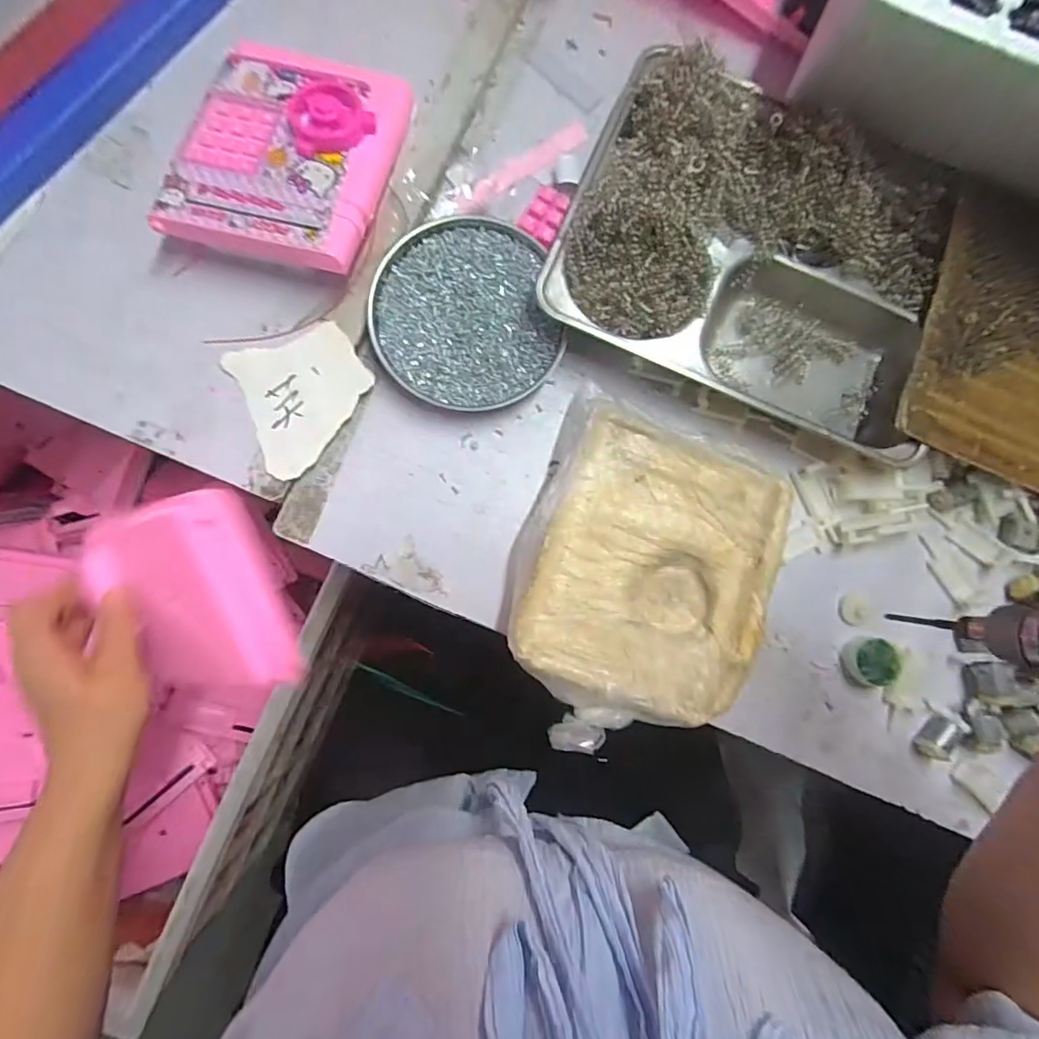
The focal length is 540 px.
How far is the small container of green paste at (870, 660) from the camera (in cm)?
37.9
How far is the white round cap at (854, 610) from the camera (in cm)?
39.3
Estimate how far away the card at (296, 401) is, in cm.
38.0
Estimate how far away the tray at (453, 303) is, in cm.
38.3
